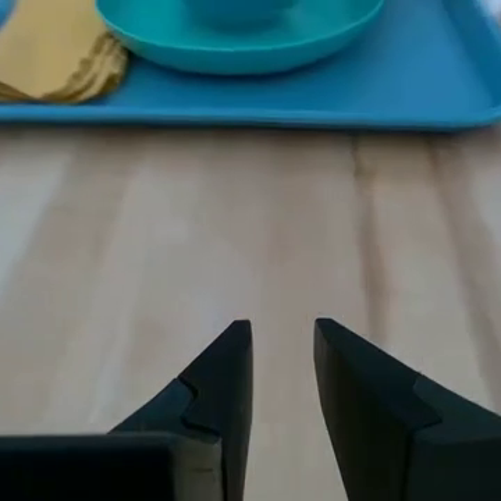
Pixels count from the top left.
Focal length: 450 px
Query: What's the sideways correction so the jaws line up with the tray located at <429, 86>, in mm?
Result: 135mm to the right
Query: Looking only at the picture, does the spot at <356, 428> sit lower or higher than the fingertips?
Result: lower
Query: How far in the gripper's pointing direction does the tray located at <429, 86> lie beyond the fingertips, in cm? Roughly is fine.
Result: 27cm
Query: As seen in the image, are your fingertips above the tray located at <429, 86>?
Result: no
